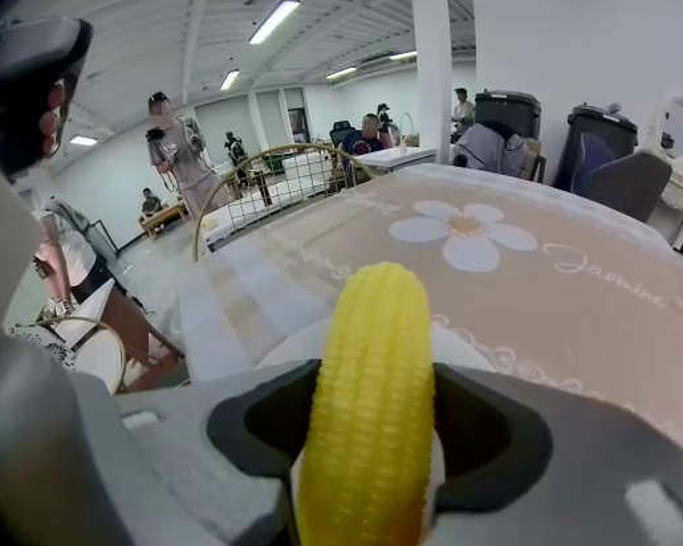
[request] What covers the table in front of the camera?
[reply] The table is covered with a beige and white tablecloth that has a white flower printed on it.
[request] ok so the corn cob at (372, 384) and pixel (451, 138), which one is further away from the camera in this shot
Format: JSON
[reply] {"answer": "pixel (451, 138)"}
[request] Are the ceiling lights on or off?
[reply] The ceiling lights are on.
[request] Can you tell how far pixel (446, 263) is from the camera, in metres? Format: JSON
[reply] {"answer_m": 0.172}
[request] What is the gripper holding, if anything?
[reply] The gripper is holding a yellow corn cob between its dark jaws.
[request] Give me the range from the camera to pixel (516, 248). In metres, please. Format: JSON
[reply] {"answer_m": 0.164}
